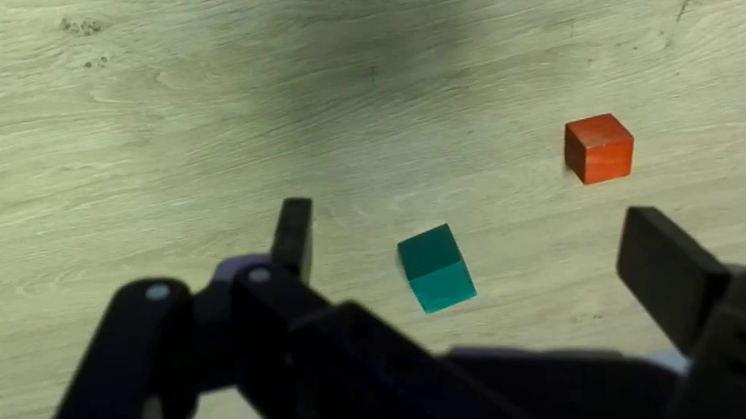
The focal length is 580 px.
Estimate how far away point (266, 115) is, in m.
0.436
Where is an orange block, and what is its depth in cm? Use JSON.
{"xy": [599, 139], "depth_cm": 45.3}
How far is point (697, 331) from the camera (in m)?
0.128
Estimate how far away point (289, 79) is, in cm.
42.1
